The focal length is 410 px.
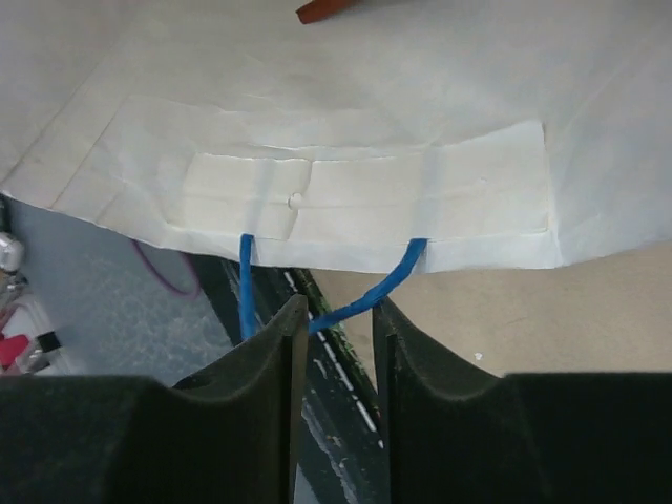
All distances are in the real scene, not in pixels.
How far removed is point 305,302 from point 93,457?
0.107 m

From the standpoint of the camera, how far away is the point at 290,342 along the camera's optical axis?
9.8cm

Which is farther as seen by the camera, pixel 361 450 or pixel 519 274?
pixel 361 450

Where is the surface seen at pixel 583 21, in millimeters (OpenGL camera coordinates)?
(116, 114, -197)

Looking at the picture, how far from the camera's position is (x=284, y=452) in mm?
86

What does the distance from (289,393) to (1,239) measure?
711mm

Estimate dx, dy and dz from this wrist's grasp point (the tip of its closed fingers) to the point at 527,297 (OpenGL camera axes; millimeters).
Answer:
(115, -9, -103)

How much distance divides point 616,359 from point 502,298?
7.0 centimetres

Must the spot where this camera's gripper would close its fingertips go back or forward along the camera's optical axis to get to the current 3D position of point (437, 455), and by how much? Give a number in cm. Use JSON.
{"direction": "back", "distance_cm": 9.2}

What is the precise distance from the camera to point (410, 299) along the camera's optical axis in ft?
0.978

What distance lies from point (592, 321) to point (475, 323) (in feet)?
0.227

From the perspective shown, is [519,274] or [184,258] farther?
[184,258]

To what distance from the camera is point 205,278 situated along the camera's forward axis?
0.407 metres

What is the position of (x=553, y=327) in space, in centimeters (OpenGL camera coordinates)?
(12.8, -4.2, -24.9)

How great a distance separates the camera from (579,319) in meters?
0.240

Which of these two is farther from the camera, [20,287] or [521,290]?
[20,287]

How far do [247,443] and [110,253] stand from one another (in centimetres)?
51.2

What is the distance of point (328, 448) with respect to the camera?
380mm

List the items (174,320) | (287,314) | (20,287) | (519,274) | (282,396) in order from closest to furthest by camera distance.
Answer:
1. (282,396)
2. (287,314)
3. (519,274)
4. (174,320)
5. (20,287)

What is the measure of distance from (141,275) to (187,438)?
0.477 metres

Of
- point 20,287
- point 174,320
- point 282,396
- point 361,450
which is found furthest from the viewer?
point 20,287

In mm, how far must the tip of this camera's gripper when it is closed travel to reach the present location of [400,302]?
160

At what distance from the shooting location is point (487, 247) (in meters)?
0.147

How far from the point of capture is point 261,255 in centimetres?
17.2

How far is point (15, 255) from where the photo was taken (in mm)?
615

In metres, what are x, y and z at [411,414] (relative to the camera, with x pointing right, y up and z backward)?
(0.010, -0.024, -0.063)

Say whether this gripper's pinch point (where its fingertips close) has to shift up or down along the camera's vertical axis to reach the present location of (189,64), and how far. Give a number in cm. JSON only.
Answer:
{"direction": "up", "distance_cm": 11.7}
